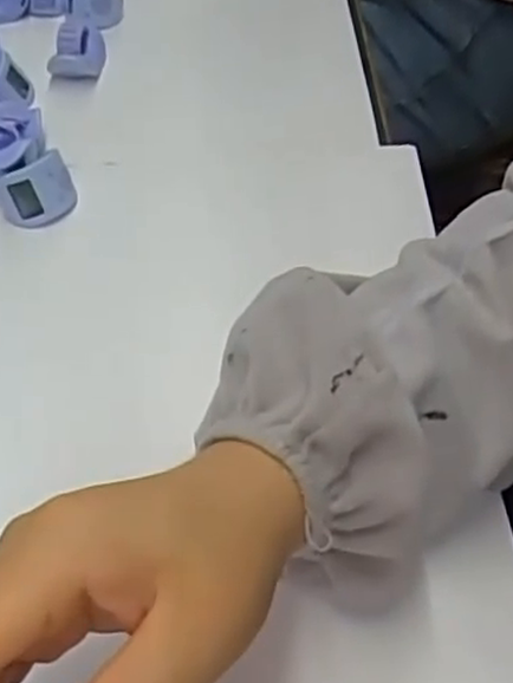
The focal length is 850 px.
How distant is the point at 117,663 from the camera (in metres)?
0.211

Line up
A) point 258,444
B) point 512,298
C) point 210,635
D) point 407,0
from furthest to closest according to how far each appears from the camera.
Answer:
1. point 407,0
2. point 512,298
3. point 258,444
4. point 210,635

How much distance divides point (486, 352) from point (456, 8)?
54.8 cm

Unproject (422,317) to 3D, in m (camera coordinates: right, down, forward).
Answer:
(0.059, -0.009, 0.306)

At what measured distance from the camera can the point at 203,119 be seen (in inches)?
34.37

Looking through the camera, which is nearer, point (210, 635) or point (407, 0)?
point (210, 635)

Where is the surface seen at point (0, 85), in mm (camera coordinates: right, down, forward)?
(-151, -151, 488)

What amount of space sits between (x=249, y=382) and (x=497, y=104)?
23.37 inches

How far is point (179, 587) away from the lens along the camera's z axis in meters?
0.222

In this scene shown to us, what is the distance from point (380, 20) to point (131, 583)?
27.34 inches

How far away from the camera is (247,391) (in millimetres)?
286

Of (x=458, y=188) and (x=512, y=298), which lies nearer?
(x=512, y=298)

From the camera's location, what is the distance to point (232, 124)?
94.0cm

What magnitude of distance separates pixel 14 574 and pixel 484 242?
0.685 feet

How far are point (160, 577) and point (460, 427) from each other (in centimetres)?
12.8

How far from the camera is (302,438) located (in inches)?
10.49

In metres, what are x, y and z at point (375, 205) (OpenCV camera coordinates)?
(0.136, -0.157, 0.984)

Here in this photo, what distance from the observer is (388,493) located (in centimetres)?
27.2

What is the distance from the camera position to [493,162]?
35.13 inches

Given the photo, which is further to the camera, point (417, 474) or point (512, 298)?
point (512, 298)

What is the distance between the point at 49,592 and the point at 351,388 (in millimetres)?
110

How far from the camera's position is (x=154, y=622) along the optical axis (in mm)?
216

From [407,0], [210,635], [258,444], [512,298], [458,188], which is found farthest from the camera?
[458,188]
